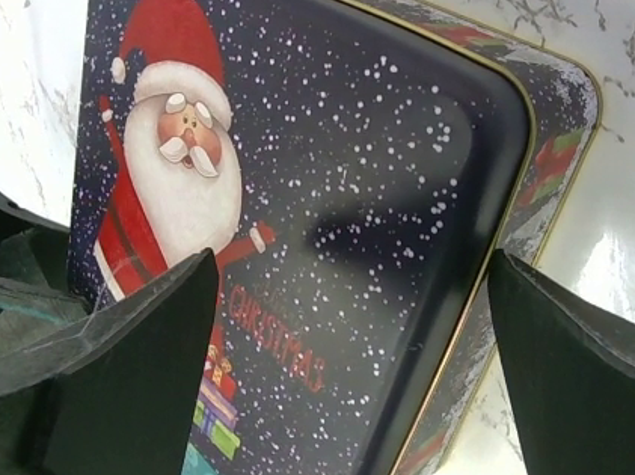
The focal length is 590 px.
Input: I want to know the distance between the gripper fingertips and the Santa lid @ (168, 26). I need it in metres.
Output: It's 0.094 metres.
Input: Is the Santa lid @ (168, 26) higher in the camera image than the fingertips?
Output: Yes.
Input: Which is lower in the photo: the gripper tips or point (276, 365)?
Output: In the photo, point (276, 365) appears lower than the gripper tips.
